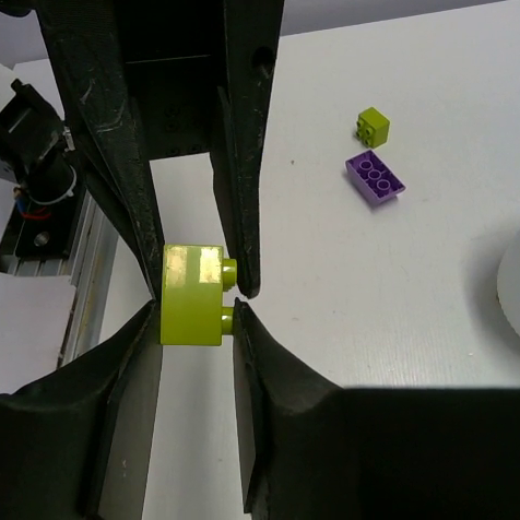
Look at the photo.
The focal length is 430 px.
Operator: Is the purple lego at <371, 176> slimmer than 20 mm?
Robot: No.
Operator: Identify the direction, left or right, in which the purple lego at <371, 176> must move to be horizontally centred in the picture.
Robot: Left.
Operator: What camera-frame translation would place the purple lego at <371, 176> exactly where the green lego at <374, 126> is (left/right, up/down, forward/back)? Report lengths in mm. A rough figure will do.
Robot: Right 7 mm, then up 58 mm, then forward 11 mm.
